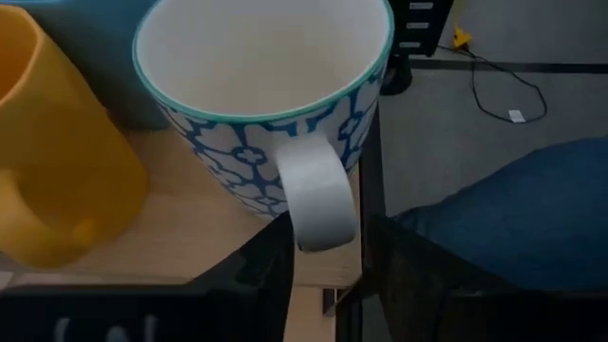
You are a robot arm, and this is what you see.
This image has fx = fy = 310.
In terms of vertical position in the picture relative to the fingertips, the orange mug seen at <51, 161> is further up.
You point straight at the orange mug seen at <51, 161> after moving 107 mm to the left and 20 mm up.
